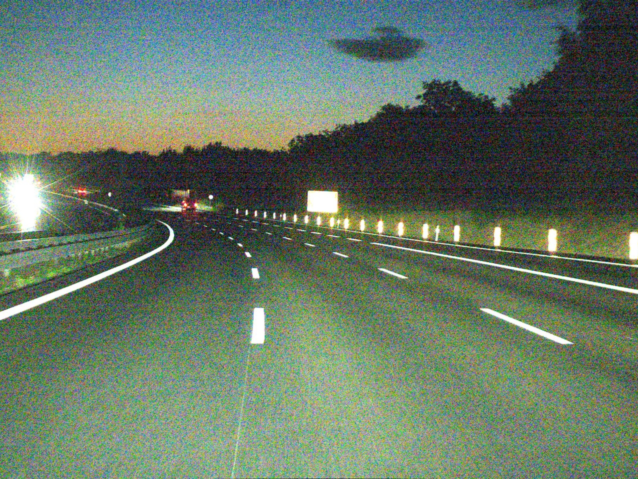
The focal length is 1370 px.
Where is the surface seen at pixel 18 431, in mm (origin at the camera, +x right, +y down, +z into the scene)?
(-2170, 1375, 9874)

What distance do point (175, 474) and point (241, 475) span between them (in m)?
0.42

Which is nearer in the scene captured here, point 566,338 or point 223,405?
point 223,405

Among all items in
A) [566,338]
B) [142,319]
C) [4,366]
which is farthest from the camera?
[142,319]

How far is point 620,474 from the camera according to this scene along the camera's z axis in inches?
326

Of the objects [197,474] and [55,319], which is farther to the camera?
[55,319]

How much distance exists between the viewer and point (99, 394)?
11809 millimetres

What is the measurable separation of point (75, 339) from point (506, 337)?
5463 millimetres

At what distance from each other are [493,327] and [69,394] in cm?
868

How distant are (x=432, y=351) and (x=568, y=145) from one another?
205 feet

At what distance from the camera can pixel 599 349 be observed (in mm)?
16017

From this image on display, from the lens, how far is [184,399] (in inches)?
453

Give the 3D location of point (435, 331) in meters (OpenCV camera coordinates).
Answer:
(1.58, 1.24, 18.56)

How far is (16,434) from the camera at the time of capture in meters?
9.65

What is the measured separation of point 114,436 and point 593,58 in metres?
53.4

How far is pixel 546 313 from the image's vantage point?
21.8 metres

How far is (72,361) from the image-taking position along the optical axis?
14.4m

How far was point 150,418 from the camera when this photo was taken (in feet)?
34.2

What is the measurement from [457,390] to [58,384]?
3.62 m

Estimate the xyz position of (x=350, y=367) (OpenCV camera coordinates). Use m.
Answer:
(0.32, 1.30, 14.03)

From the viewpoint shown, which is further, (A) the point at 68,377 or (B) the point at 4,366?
(B) the point at 4,366

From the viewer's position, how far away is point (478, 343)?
1685 cm

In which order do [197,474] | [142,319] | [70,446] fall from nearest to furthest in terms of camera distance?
[197,474] → [70,446] → [142,319]
